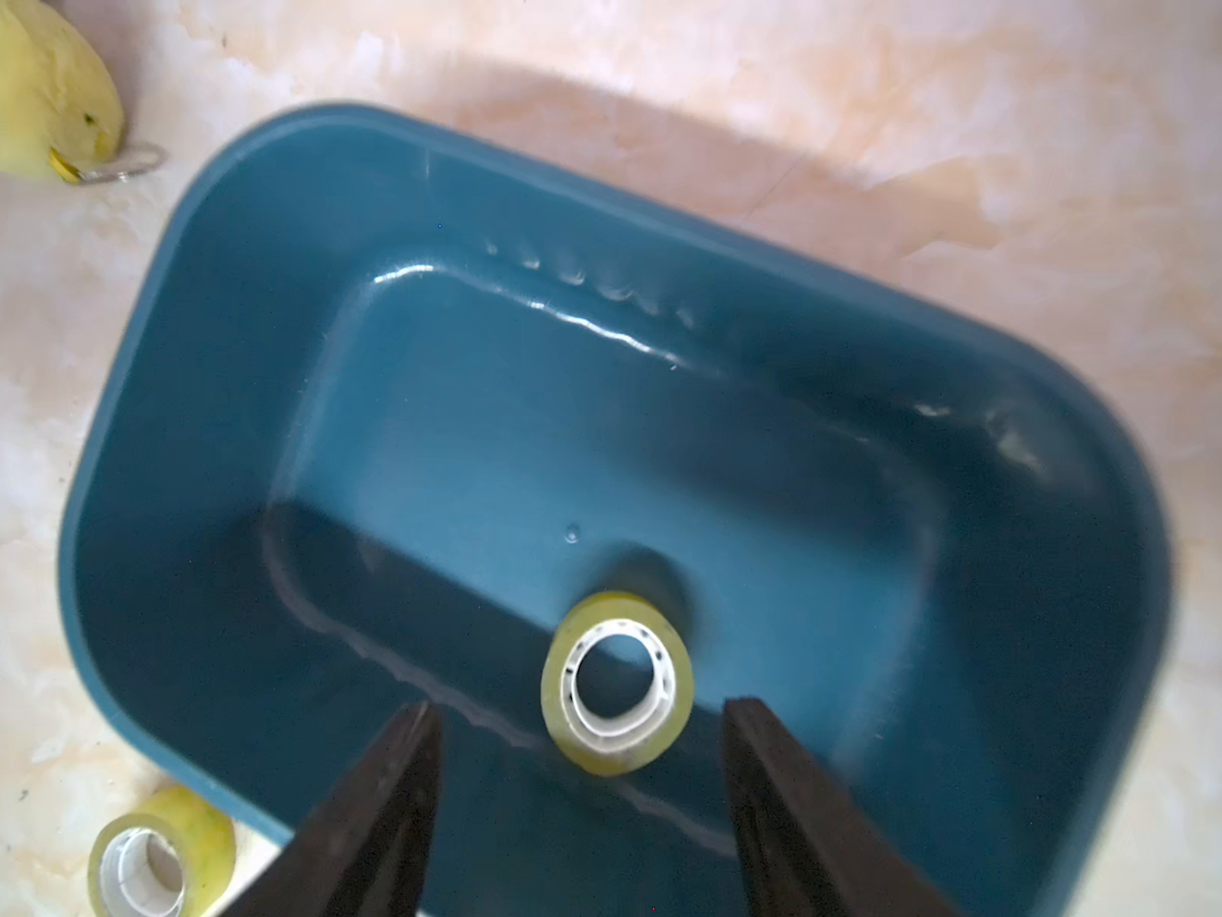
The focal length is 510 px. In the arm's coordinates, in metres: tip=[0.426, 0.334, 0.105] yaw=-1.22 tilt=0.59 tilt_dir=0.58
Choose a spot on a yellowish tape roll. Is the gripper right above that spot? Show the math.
Yellowish tape roll: pixel (160, 870)
Going straight down, the gripper lands at: (608, 640)
Offset right in the picture: about -0.178 m
Offset up in the picture: about -0.091 m
Picture right, in the arm's axes = (cos(yaw), sin(yaw)) = (cos(-1.22), sin(-1.22)) = (0.344, -0.939)
Picture up, in the arm's axes = (-sin(yaw), cos(yaw)) = (0.939, 0.344)
Move = offset right * picture right + offset up * picture up = -0.178 * (0.344, -0.939) + (-0.091) * (0.939, 0.344) = (-0.147, 0.136) m
New position = tip + move = (0.426, 0.334) + (-0.147, 0.136) = (0.279, 0.470) m
Length of the move = sqrt((-0.147)^2 + 0.136^2) = 0.200 m
Lined up (within 0.02 m)? 0.200 >= 0.02, so no
